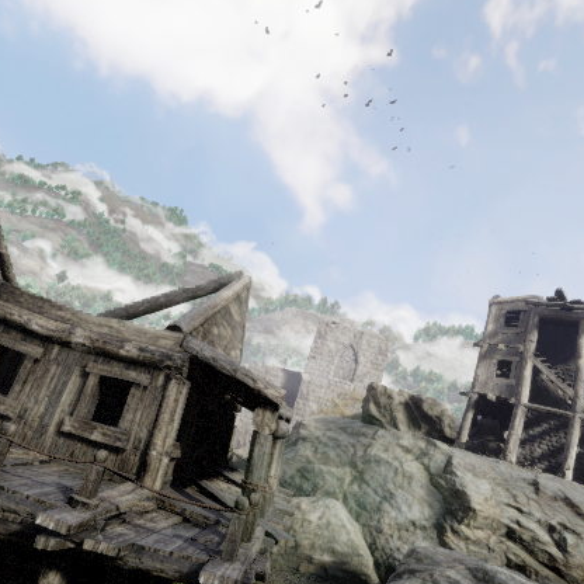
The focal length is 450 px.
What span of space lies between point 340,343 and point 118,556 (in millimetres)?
30757

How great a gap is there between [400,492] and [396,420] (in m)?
3.51

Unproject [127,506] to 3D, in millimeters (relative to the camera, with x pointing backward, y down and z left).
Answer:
(-7293, 3479, 2643)

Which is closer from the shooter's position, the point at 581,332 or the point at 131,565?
the point at 131,565

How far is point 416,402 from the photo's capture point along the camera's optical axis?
65.3 ft

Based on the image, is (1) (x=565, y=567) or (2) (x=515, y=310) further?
(2) (x=515, y=310)

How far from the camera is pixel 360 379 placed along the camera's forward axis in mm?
34583

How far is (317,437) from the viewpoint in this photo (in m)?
21.3

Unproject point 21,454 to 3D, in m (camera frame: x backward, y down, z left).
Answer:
(-8.20, 2.94, 4.83)

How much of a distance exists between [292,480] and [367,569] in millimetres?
5627

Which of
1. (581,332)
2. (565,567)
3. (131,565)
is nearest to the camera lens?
(131,565)

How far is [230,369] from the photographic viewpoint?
9358 mm

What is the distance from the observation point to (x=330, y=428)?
21.6 meters

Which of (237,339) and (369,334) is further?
(369,334)

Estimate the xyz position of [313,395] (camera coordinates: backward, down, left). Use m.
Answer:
(-34.57, 8.11, -1.74)

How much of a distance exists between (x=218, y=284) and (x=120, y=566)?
29.4ft

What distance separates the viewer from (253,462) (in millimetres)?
8684

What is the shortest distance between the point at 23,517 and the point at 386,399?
53.8 feet

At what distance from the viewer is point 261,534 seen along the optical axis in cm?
793

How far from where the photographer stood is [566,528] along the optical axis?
14503 millimetres

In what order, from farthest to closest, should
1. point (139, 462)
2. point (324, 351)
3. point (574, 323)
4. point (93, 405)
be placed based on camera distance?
point (324, 351)
point (574, 323)
point (93, 405)
point (139, 462)

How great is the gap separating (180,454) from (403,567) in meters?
5.90

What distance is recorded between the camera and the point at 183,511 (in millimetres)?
8313
